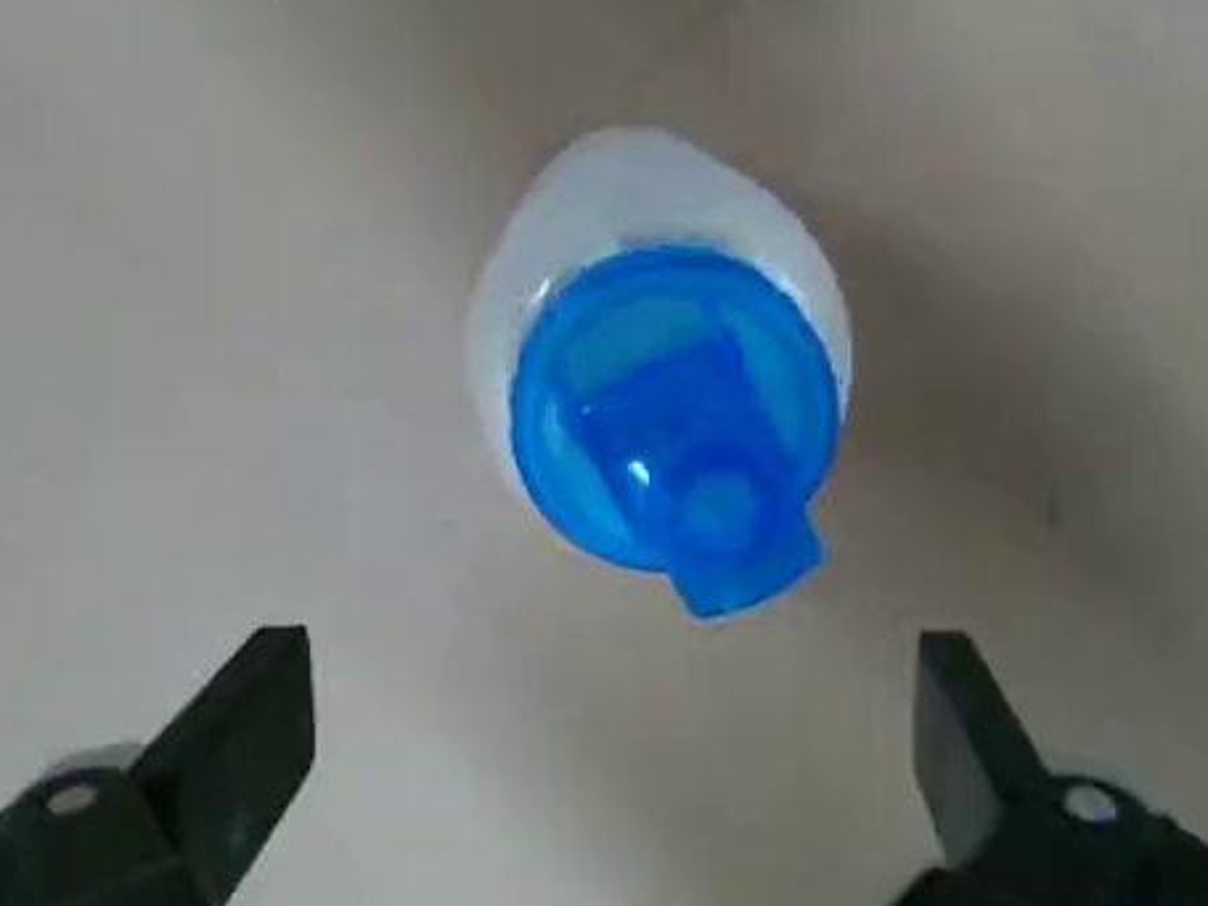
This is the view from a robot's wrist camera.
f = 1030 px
- distance from camera to the blue cap at pixel (674, 390) (inches): 7
